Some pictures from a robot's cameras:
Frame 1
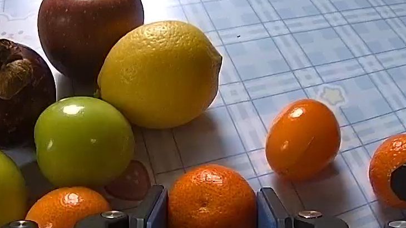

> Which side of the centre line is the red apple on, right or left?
left
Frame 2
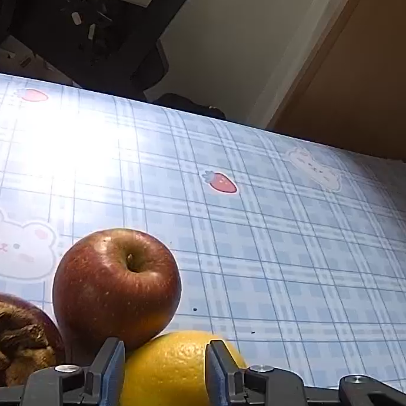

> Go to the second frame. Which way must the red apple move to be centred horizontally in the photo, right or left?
right
